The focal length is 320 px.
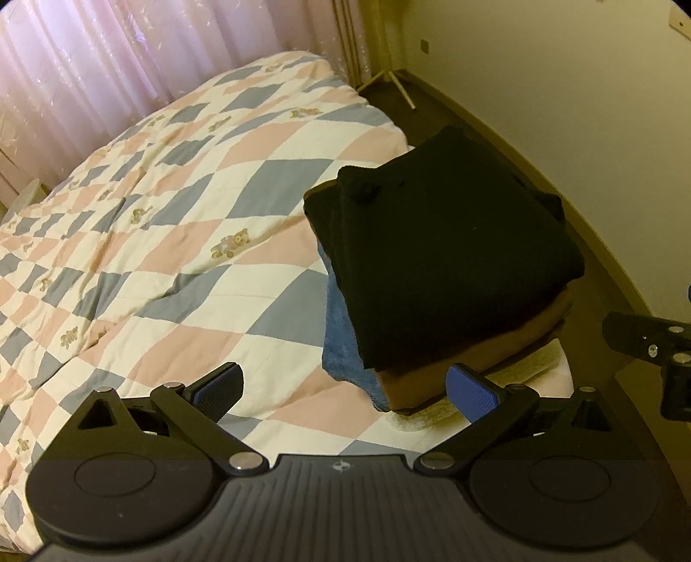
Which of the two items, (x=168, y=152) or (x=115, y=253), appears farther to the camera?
(x=168, y=152)

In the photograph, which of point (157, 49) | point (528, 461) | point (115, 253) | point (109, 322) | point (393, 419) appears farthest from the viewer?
point (157, 49)

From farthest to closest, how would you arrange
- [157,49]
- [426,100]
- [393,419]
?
[426,100] → [157,49] → [393,419]

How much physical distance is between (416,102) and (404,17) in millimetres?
628

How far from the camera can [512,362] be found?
0.272 meters

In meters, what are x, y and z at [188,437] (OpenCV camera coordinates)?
(-0.038, 0.036, 0.068)

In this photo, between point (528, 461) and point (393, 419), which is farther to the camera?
point (393, 419)

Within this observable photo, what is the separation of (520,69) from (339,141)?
1080 mm

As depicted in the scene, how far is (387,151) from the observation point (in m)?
0.593

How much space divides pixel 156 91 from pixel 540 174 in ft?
6.831

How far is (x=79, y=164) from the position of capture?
4.674 feet

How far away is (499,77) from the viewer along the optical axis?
44.75 inches

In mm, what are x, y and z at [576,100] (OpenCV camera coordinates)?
(876, -716, 806)

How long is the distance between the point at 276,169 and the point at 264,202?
0.075m

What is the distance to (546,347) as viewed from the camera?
35.1 cm

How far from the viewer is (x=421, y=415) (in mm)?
360

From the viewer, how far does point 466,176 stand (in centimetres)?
29.8

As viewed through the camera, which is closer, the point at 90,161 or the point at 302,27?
the point at 90,161

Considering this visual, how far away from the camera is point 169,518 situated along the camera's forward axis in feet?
0.129

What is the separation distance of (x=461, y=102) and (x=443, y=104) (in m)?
0.174

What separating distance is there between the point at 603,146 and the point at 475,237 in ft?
3.651

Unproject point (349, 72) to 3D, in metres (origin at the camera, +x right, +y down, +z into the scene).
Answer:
(0.046, -1.395, 1.716)

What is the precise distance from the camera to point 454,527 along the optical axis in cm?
4.1
